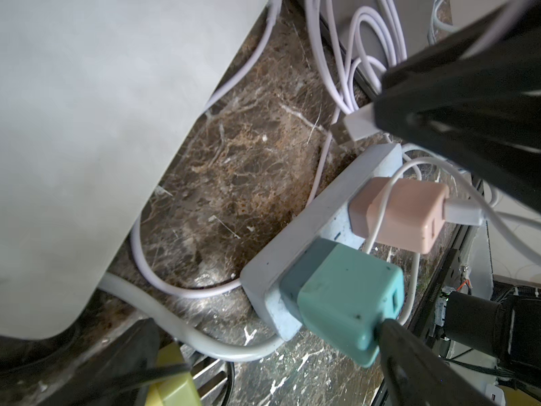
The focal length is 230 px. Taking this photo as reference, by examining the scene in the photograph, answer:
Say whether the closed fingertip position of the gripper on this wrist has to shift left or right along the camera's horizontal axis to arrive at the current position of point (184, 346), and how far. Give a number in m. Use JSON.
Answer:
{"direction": "left", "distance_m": 0.044}

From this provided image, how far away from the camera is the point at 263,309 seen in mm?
124

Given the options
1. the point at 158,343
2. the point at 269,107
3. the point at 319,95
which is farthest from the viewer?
the point at 319,95

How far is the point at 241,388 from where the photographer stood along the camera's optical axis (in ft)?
0.478

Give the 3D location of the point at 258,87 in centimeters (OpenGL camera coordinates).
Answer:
(-0.8, 7.1, -14.8)

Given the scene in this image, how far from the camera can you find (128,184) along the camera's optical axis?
0.297 feet

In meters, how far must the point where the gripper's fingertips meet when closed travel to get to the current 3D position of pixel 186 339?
0.039

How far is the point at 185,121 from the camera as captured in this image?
10.5 cm

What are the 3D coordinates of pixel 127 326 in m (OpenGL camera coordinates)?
(-0.068, -0.055, -0.106)

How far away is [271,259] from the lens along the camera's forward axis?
13.2 centimetres

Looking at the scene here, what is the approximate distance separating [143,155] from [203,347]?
0.086 meters

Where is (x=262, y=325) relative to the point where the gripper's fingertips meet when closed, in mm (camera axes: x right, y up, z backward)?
(-3, -28, -59)

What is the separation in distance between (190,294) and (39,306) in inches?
2.32

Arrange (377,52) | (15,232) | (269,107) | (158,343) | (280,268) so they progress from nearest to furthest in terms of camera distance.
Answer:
(15,232) → (158,343) → (280,268) → (269,107) → (377,52)

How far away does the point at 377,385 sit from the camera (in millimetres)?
252

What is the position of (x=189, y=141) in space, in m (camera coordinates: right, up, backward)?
(-0.044, 0.031, -0.122)

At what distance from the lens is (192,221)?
0.406 ft

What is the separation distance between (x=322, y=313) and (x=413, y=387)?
0.119 ft

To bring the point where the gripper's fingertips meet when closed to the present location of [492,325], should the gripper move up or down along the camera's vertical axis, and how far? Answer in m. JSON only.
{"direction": "down", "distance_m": 0.091}

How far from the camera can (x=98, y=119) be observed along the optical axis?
0.276ft

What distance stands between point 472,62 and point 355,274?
0.084 meters

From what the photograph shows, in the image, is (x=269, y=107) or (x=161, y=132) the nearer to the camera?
(x=161, y=132)

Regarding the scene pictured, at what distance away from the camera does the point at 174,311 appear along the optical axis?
11.9 centimetres

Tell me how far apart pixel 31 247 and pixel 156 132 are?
5.7 centimetres

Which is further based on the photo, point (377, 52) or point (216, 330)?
point (377, 52)

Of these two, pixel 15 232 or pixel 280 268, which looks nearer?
pixel 15 232
